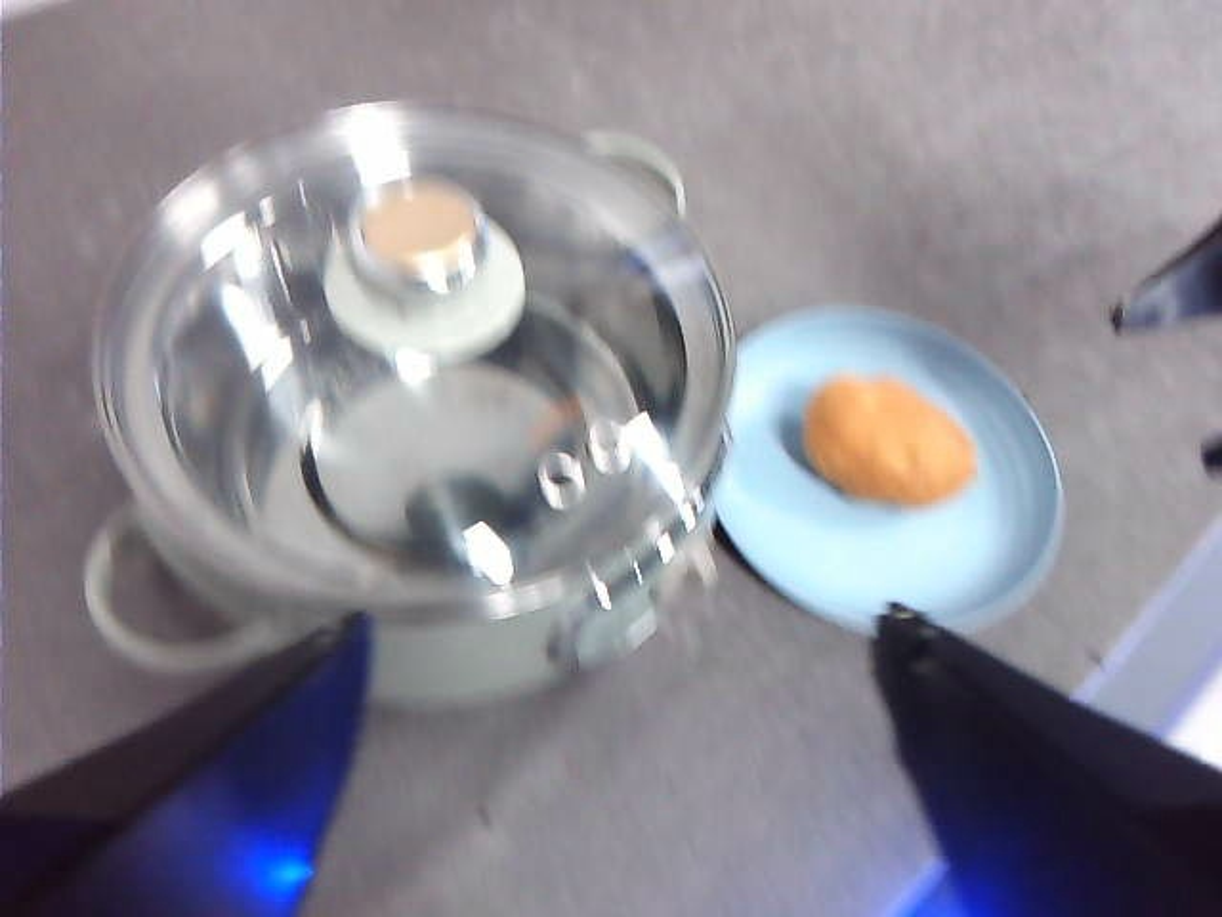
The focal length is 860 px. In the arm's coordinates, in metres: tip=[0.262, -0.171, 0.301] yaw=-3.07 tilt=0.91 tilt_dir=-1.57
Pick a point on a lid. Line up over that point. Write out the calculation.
Lid: pixel (413, 344)
Spot straight below the gripper: (570, 867)
Error right in the image ≈ -0.065 m
Error up in the image ≈ 0.148 m
Image right, in the arm's axes = (cos(yaw), sin(yaw)) = (cos(-3.07), sin(-3.07)) = (-0.997, -0.072)
Image up, in the arm's axes = (-sin(yaw), cos(yaw)) = (0.072, -0.997)
Move = error right × image right + error up × image up = -0.065 × (-0.997, -0.072) + 0.148 × (0.072, -0.997) = (0.075, -0.143) m
New position = tip + move = (0.262, -0.171) + (0.075, -0.143) = (0.337, -0.314) m
Length of the move = √(0.075² + (-0.143)²) = 0.161 m
Lined up to begin with (within 0.02 m)? 0.161 ≥ 0.02, so no
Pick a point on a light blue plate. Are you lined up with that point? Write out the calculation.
Light blue plate: pixel (965, 558)
Spot straight below the gripper: (570, 867)
Error right in the image ≈ 0.207 m
Error up in the image ≈ 0.151 m
Image right, in the arm's axes = (cos(yaw), sin(yaw)) = (cos(-3.07), sin(-3.07)) = (-0.997, -0.072)
Image up, in the arm's axes = (-sin(yaw), cos(yaw)) = (0.072, -0.997)
Move = error right × image right + error up × image up = 0.207 × (-0.997, -0.072) + 0.151 × (0.072, -0.997) = (-0.196, -0.165) m
New position = tip + move = (0.262, -0.171) + (-0.196, -0.165) = (0.066, -0.336) m
Length of the move = √((-0.196)² + (-0.165)²) = 0.256 m
Lined up (within 0.02 m)? 0.256 ≥ 0.02, so no
